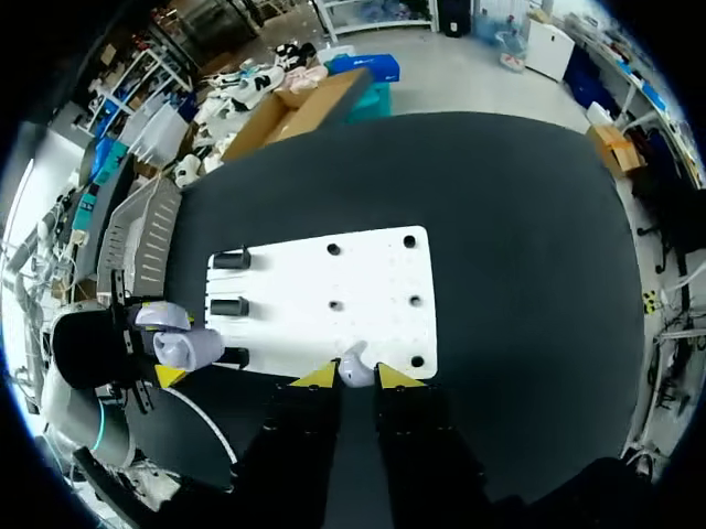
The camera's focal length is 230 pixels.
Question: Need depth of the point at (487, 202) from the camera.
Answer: 23.4 centimeters

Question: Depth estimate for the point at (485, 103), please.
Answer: 108.5 centimeters

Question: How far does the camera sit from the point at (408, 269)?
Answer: 23.3 centimeters

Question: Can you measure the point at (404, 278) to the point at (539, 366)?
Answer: 19.1 centimeters

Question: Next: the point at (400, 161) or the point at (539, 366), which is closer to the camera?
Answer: the point at (539, 366)

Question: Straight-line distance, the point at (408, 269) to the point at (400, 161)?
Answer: 14.3 centimeters

